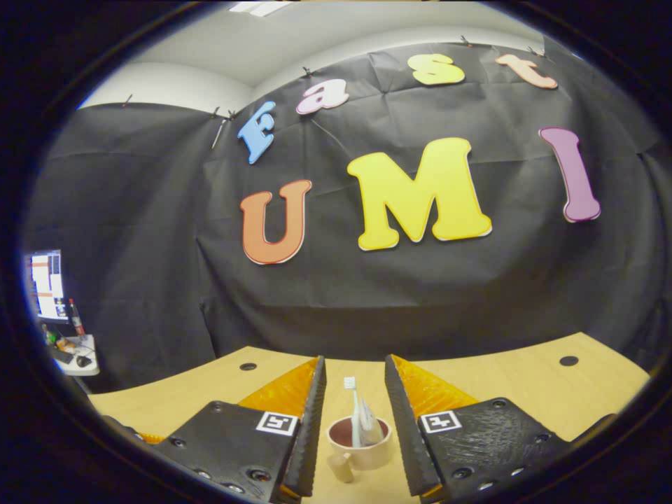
The surface at column 435, row 346 vs the surface at column 249, row 258, which is nearer the lens?
the surface at column 435, row 346
what's the real distance the surface at column 435, row 346 to the surface at column 199, row 295
Roughly is fine.
approx. 1048 millimetres
Is it the case that the surface at column 204, row 210 lies farther from the camera than the surface at column 386, row 286?
yep
Identify the one closer to the camera: the surface at column 199, row 295 or the surface at column 348, row 132.
the surface at column 348, row 132
Estimate the camera's range to the surface at column 167, row 232. Roughly is fine.
approx. 866 millimetres
